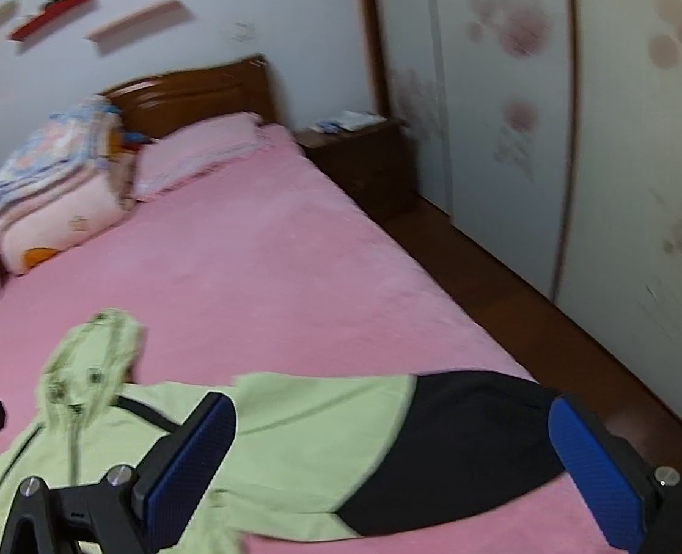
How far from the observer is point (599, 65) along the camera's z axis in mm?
600

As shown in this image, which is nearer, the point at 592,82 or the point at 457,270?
the point at 592,82

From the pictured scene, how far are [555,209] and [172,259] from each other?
3.498 ft

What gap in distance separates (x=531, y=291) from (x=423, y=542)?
116.5 cm

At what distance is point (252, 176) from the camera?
1.206 metres

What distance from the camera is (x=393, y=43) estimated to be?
1.595 metres

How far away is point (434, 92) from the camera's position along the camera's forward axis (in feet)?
4.634

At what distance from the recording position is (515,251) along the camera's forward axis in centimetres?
125.4

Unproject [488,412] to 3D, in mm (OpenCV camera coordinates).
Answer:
(148, 140, 342)

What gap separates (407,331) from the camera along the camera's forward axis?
482 mm

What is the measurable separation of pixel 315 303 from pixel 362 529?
0.359 metres

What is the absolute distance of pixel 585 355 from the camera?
94.7cm

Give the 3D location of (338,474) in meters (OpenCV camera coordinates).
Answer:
(-0.007, 0.189, 0.323)

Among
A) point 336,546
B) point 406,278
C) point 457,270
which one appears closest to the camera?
point 336,546

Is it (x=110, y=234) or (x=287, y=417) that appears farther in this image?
(x=110, y=234)

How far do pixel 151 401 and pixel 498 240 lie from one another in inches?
50.35

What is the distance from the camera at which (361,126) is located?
1.598 m

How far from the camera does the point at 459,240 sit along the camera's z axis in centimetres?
158.7

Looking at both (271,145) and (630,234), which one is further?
(271,145)

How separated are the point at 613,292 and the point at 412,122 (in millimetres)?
1278

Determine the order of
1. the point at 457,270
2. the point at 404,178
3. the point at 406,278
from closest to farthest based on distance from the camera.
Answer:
1. the point at 406,278
2. the point at 457,270
3. the point at 404,178

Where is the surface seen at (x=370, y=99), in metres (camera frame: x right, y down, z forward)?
(0.139, -0.979, 1.893)

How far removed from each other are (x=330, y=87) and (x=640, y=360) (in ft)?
6.043
